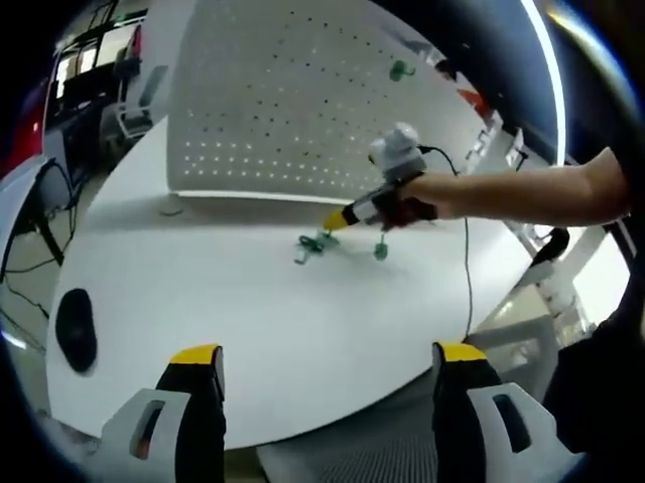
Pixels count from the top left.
The point at <484, 106> and the point at <409, 94>: which one is nearer to the camera?
=> point at <409, 94>
The point at <218, 337> — depth, in millimeters?
=> 195
Need to know if the point at <226, 249> is further from the camera than the point at <442, 118>. (yes/no)
=> No.
Distance from the point at <409, 94> to the point at <442, 118>, in millimeters?
=> 127
Is the point at <267, 419> nearer to the camera than the point at <401, 249>, or the other way round?
=> point at <267, 419>
